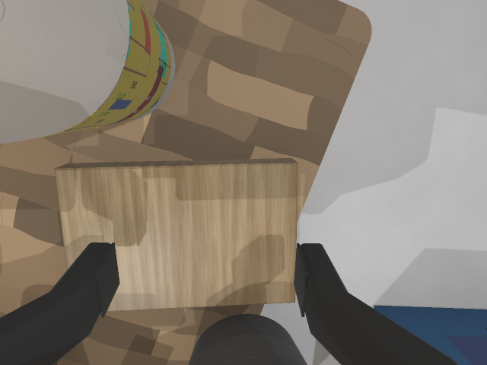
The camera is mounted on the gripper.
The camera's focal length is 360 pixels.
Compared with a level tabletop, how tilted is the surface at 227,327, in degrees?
82 degrees

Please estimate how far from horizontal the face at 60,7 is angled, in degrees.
67 degrees

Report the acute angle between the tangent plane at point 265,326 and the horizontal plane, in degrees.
81 degrees

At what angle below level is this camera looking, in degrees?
77 degrees

